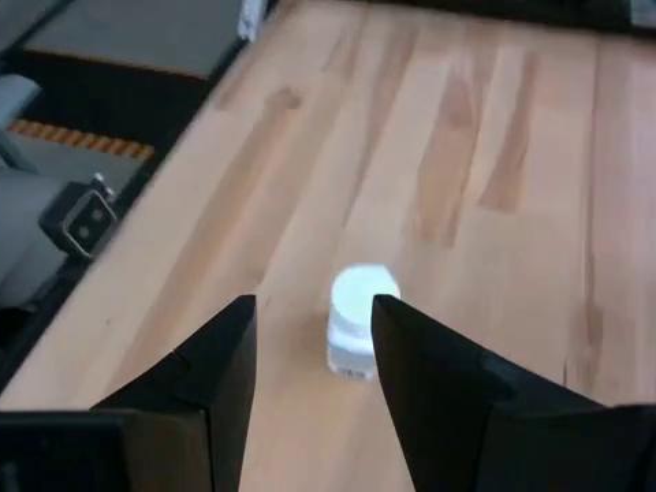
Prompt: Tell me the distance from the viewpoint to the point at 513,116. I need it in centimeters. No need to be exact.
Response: 46 centimeters

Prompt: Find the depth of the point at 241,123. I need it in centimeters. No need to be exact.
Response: 45 centimeters

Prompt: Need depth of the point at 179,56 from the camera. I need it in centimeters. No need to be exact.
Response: 202 centimeters

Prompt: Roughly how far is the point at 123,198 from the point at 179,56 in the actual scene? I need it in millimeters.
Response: 1907 millimeters

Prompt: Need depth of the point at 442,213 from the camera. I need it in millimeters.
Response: 390 millimeters

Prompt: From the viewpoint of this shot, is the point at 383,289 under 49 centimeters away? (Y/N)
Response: Y

